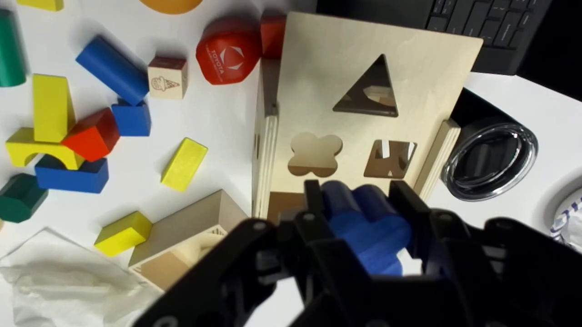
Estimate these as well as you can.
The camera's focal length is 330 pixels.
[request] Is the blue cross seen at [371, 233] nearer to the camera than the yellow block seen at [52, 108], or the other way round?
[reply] Pretty sure it's the blue cross.
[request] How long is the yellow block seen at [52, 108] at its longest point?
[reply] I'd say 6.4 centimeters.
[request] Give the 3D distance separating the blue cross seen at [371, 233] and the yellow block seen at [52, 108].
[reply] approx 33.6 centimeters
